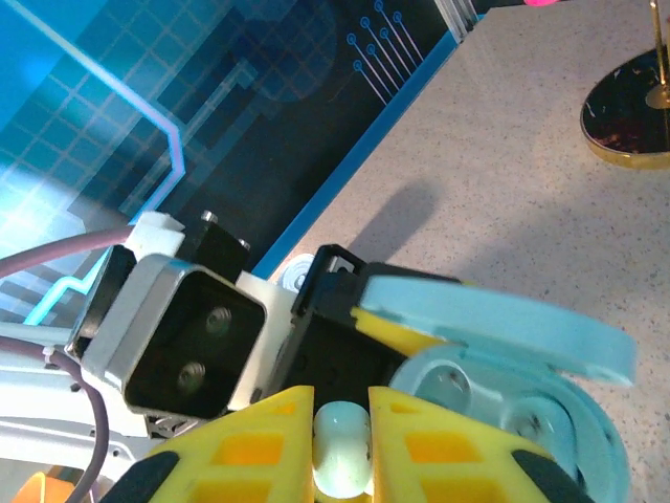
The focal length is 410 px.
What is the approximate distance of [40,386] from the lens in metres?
0.258

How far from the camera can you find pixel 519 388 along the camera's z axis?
0.314 ft

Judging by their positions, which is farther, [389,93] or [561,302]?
[389,93]

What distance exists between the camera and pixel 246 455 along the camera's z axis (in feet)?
0.233

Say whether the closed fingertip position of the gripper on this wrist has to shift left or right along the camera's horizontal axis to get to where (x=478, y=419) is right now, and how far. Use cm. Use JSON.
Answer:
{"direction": "right", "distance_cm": 3.3}

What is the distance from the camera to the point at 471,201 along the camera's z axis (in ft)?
1.696

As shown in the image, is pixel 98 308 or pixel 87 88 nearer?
pixel 98 308

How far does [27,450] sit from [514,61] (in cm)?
73.4

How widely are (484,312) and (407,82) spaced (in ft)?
2.572

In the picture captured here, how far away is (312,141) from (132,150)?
0.962 feet

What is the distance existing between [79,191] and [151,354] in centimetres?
58.2

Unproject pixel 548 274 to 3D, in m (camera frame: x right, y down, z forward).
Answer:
(0.212, 0.018, 0.408)

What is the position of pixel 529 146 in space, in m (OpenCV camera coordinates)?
(0.239, -0.136, 0.505)

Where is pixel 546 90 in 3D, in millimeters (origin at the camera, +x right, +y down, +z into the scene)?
(276, -217, 533)

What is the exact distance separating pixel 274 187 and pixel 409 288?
66.6cm

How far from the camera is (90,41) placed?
52.0 cm

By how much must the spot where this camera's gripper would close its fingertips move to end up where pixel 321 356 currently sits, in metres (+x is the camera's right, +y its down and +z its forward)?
(-0.007, 0.003, 0.061)

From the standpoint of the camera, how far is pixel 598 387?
0.334 metres

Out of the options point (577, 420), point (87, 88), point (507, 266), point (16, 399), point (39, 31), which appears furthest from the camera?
point (87, 88)

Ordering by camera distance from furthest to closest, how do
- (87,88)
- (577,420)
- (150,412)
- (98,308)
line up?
(87,88)
(98,308)
(150,412)
(577,420)

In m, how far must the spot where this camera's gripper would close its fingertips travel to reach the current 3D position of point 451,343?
0.039

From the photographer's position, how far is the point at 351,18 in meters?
0.677

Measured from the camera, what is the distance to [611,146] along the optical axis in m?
0.413

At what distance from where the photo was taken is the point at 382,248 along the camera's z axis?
1.879ft

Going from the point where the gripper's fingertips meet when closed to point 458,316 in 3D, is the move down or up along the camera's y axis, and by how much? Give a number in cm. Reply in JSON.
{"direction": "up", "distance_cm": 2.3}

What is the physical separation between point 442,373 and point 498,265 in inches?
14.45

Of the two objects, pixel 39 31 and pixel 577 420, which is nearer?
pixel 577 420
